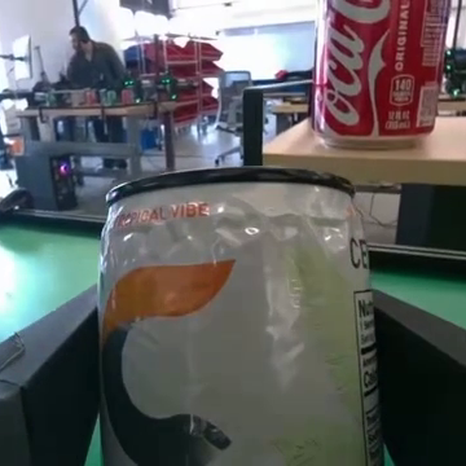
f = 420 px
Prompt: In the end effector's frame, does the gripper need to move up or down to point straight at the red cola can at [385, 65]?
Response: up

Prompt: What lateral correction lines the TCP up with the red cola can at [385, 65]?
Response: right by 77 mm

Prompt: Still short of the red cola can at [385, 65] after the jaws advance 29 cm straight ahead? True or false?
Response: false

